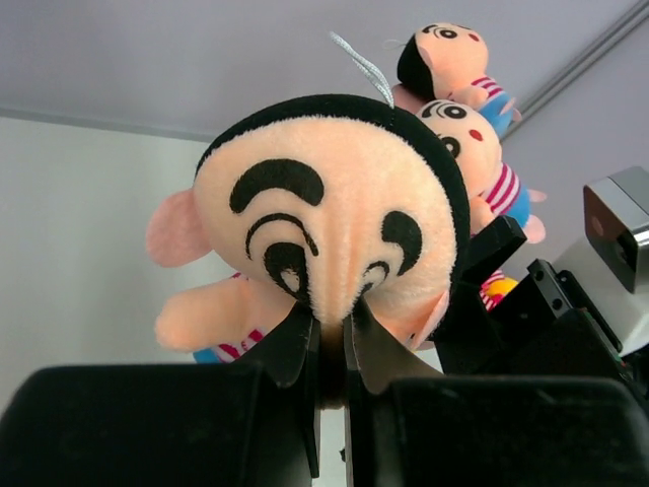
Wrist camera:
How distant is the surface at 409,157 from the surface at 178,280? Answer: 0.587 m
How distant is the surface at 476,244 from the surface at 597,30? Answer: 0.871 m
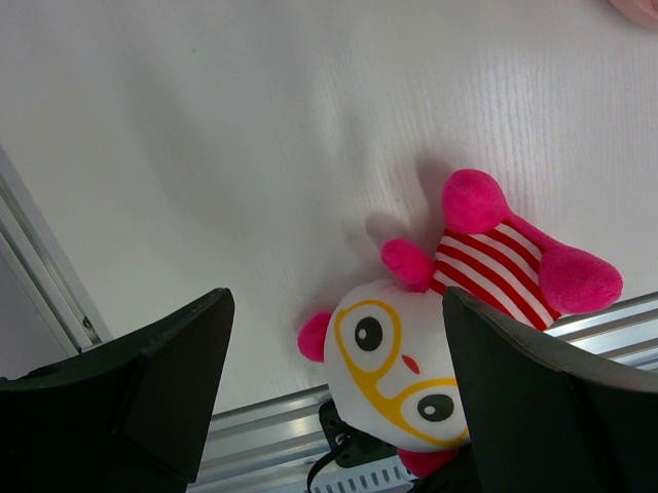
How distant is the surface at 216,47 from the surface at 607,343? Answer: 0.375 m
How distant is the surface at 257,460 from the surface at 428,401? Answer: 0.204 m
